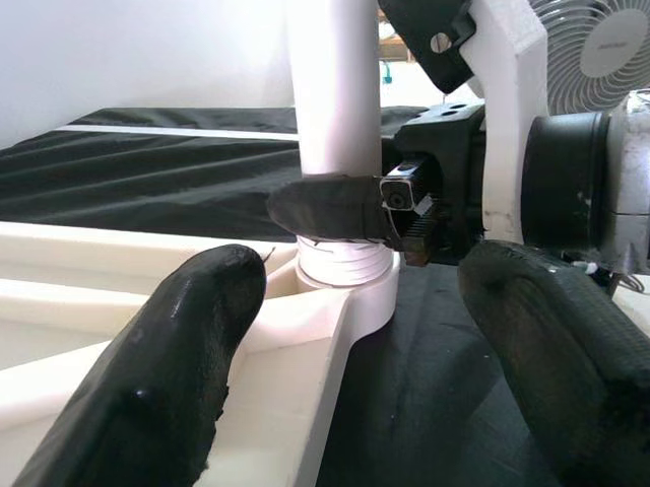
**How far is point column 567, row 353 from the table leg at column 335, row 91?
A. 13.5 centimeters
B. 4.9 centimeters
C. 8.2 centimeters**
A.

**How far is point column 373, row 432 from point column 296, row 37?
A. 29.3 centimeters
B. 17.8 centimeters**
B.

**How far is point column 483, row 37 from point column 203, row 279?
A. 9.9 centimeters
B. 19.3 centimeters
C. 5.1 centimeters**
A.

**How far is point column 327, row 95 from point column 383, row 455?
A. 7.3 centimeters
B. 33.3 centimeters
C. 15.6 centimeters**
C.

